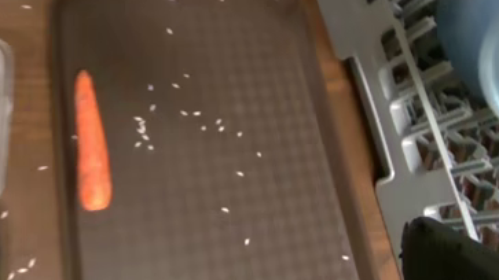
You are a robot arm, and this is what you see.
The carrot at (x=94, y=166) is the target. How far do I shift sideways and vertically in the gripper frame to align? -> 8.2 centimeters left; 16.8 centimeters down.
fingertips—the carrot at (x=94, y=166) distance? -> 31.5 centimeters.
